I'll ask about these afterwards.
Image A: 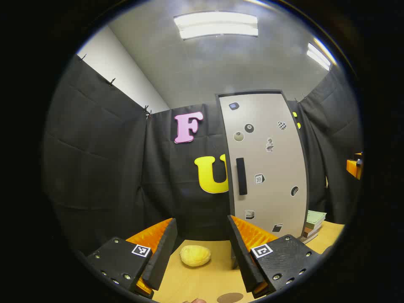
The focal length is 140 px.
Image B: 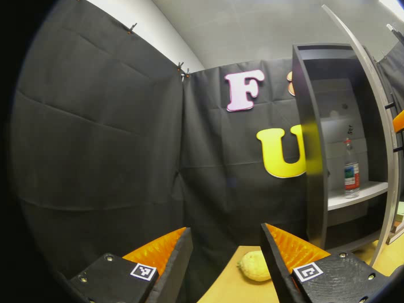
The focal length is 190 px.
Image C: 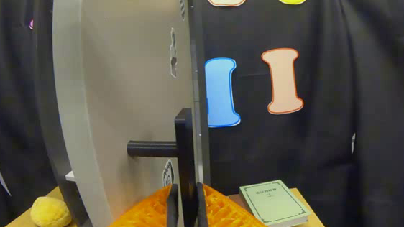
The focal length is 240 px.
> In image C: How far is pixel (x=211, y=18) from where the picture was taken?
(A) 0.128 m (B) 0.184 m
(B)
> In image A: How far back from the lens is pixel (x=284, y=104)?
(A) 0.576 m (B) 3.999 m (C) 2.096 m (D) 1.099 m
(A)
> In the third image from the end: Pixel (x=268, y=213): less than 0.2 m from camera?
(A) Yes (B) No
(B)
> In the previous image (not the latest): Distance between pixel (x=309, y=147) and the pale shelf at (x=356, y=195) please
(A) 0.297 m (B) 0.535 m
(A)
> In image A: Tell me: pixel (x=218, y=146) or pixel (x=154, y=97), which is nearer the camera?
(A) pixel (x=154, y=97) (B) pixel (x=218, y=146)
(B)
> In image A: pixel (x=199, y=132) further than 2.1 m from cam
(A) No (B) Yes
(A)
